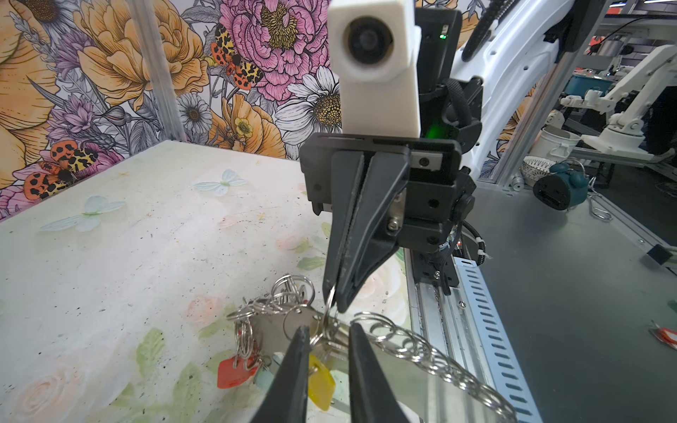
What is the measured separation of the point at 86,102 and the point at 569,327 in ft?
3.33

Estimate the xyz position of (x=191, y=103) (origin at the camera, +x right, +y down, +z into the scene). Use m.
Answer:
(-0.435, -0.295, 0.749)

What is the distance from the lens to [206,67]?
2.243 feet

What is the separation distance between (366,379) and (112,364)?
343mm

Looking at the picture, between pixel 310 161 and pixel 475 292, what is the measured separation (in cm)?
36.7

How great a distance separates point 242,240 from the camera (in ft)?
1.41

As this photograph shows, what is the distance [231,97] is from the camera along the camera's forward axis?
2.351 feet

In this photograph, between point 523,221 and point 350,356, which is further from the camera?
point 523,221

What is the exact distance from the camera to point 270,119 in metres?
0.73

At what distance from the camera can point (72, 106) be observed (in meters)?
0.52

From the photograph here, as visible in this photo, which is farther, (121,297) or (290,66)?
(290,66)

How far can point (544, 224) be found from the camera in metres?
0.54

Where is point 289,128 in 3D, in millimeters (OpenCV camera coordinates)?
(-124, -217, 731)

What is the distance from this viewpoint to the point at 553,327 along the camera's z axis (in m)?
0.34

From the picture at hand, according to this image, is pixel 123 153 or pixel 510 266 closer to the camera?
pixel 510 266

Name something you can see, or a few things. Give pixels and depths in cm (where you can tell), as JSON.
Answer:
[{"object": "yellow tag", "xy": [321, 385]}, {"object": "red tag", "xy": [236, 372]}, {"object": "teal alarm clock", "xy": [561, 184], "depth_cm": 56.0}]

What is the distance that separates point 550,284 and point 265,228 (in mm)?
510

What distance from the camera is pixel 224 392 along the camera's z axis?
252 millimetres
